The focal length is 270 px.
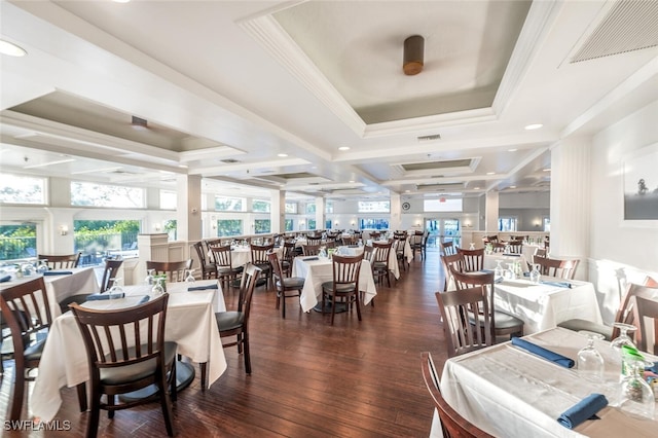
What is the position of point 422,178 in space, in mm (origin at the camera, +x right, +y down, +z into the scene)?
(2807, -1225, 8062)

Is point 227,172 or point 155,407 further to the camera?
point 227,172

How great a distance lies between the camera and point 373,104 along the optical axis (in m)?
3.72

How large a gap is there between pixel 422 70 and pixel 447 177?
19.3ft

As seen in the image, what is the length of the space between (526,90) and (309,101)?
2.17 metres

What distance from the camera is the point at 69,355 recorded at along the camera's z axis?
1872mm

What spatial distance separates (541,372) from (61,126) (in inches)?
228

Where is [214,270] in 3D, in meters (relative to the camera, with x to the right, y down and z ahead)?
(-2.36, 1.07, 5.50)

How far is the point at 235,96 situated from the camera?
280cm

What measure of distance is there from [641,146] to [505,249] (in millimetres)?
3535

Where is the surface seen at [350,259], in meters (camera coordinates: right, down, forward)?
(0.29, 0.56, 3.71)

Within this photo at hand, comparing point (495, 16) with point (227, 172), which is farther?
point (227, 172)

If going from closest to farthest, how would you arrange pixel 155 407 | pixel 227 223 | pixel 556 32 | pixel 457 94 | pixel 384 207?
pixel 556 32 → pixel 155 407 → pixel 457 94 → pixel 227 223 → pixel 384 207

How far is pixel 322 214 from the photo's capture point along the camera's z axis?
514 inches

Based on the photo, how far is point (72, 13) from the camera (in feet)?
5.50

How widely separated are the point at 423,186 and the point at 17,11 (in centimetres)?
1096

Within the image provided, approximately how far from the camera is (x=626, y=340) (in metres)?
1.21

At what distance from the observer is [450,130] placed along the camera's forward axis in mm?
3803

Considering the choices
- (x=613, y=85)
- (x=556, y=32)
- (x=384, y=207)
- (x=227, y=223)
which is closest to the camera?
(x=556, y=32)

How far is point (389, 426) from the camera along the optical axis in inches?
75.3

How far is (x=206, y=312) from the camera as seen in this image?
220 cm

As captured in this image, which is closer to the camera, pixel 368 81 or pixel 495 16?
pixel 495 16

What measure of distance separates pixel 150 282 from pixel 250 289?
3.94 ft
